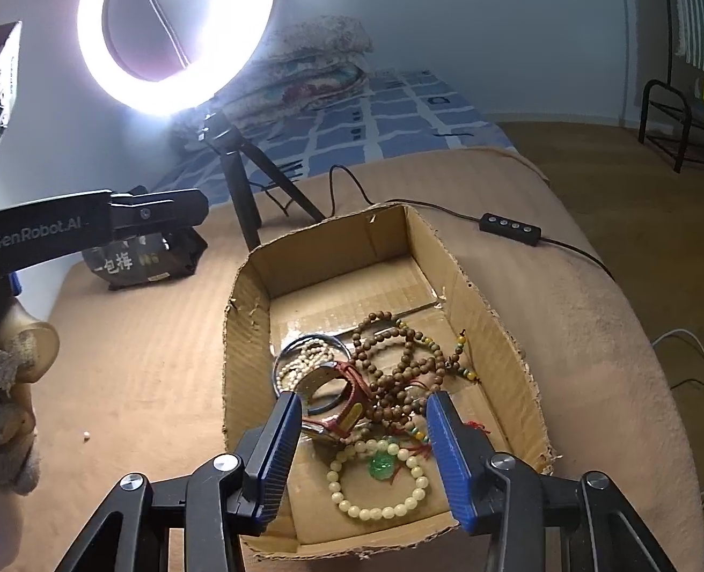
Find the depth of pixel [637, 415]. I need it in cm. 16.5 centimetres.
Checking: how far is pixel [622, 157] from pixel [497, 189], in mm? 1260 millimetres.
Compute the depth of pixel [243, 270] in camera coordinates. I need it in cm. 29.7 centimetres.
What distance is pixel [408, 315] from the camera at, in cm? 28.0 centimetres.
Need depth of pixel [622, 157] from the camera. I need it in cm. 101.9 centimetres.
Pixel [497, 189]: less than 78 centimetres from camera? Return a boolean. True
